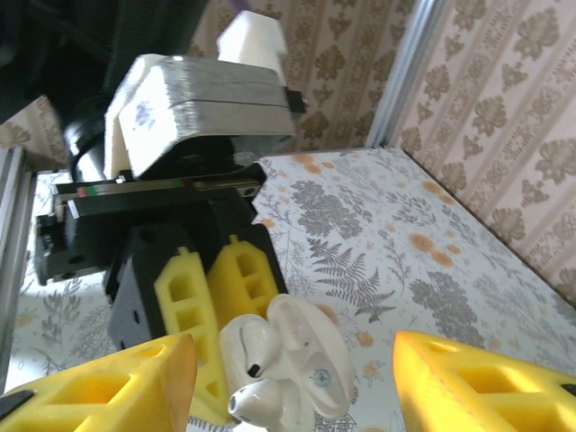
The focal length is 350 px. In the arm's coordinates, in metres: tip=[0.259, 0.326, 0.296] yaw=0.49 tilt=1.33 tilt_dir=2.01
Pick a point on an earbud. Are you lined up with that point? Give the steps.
Earbud: pixel (256, 404)
Where the gripper would land, going straight down: (276, 403)
Gap right in the picture ≈ -0.006 m
Gap up in the picture ≈ -0.001 m
Picture right, in the arm's axes = (cos(yaw), sin(yaw)) = (cos(0.49), sin(0.49)) = (0.882, 0.471)
Picture up, in the arm's axes = (-sin(yaw), cos(yaw)) = (-0.471, 0.882)
Move = gap right × picture right + gap up × picture up = -0.006 × (0.882, 0.471) + (-0.001) × (-0.471, 0.882) = (-0.005, -0.004) m
Goal = tip + move = (0.259, 0.326) + (-0.005, -0.004) = (0.254, 0.322) m
Distance to move = √((-0.005)² + (-0.004)²) = 0.006 m
Lined up (within 0.02 m)? 0.006 < 0.02, so yes
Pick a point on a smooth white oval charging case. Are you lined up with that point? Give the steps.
Smooth white oval charging case: pixel (312, 369)
Where the gripper would land, going straight down: (276, 403)
Gap right in the picture ≈ 0.013 m
Gap up in the picture ≈ 0.012 m
Picture right, in the arm's axes = (cos(yaw), sin(yaw)) = (cos(0.49), sin(0.49)) = (0.882, 0.471)
Picture up, in the arm's axes = (-sin(yaw), cos(yaw)) = (-0.471, 0.882)
Move = gap right × picture right + gap up × picture up = 0.013 × (0.882, 0.471) + 0.012 × (-0.471, 0.882) = (0.006, 0.017) m
Goal = tip + move = (0.259, 0.326) + (0.006, 0.017) = (0.265, 0.343) m
Distance to move = √(0.006² + 0.017²) = 0.018 m
Lined up (within 0.02 m)? 0.018 < 0.02, so yes
